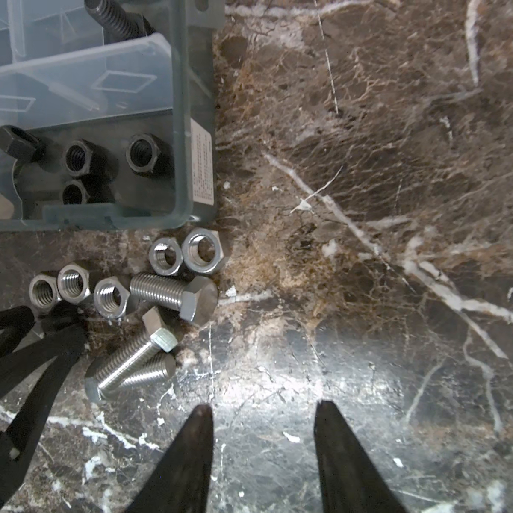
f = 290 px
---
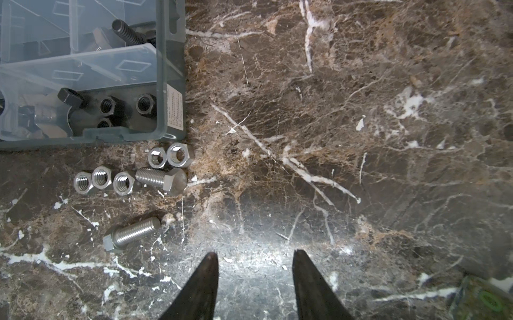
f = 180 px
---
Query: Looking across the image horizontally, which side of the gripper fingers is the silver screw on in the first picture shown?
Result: Left.
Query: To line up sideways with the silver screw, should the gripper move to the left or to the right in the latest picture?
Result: Left.
